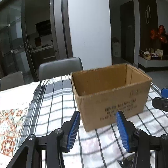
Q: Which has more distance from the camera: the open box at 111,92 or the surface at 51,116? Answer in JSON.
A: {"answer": "surface at 51,116"}
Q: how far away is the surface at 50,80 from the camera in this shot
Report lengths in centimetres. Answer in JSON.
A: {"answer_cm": 67.4}
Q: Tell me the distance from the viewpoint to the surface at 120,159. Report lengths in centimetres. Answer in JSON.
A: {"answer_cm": 18.4}
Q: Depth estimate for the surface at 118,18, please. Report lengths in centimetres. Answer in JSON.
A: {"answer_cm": 273.8}
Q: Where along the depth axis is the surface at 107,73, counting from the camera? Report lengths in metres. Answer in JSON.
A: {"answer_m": 0.357}
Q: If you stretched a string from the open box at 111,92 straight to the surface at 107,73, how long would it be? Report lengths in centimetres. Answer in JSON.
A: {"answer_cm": 15.4}
